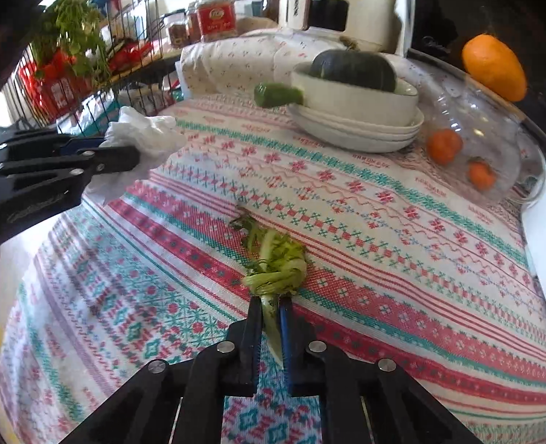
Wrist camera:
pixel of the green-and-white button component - no green-and-white button component visible
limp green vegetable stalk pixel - column 275, row 270
